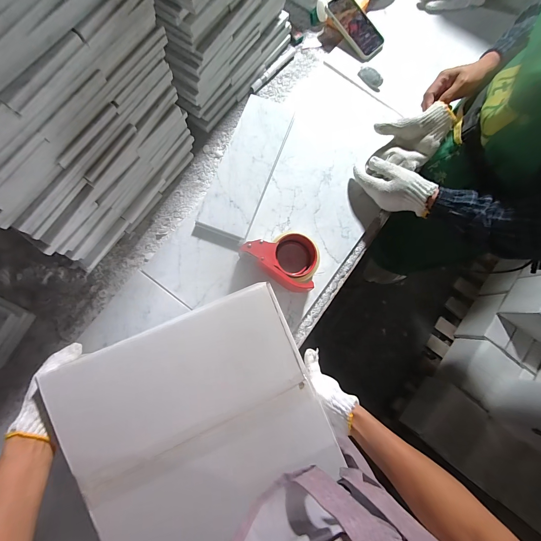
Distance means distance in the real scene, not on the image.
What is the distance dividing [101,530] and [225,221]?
0.481 metres

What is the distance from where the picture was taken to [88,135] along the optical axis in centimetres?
36.3

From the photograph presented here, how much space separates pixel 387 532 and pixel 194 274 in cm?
44.6

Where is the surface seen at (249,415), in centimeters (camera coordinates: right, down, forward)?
(-3.0, 21.3, 40.8)

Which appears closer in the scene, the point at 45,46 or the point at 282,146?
the point at 45,46

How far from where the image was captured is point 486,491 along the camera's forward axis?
113.5 cm

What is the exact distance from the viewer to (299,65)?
2.176 ft

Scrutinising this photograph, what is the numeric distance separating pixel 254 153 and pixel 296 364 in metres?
0.418

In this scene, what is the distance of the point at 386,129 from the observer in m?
0.536

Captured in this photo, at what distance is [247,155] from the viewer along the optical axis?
56.7cm

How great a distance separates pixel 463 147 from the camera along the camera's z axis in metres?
0.538

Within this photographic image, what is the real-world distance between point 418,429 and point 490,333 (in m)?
0.532

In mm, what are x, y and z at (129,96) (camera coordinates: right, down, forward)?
(-196, -243, 388)

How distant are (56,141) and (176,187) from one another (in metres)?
0.258

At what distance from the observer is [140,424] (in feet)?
1.279

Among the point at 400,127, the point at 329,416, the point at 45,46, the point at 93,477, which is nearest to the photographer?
the point at 45,46

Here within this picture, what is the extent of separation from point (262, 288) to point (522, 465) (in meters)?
1.299

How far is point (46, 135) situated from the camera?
12.74 inches

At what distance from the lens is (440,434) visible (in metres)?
1.213

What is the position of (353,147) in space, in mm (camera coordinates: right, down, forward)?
(181, -268, 605)

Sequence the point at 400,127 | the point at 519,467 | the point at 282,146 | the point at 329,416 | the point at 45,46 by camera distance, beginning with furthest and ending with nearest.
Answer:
the point at 519,467
the point at 282,146
the point at 400,127
the point at 329,416
the point at 45,46

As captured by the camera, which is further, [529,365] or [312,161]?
[529,365]

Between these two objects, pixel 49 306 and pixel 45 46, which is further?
pixel 49 306
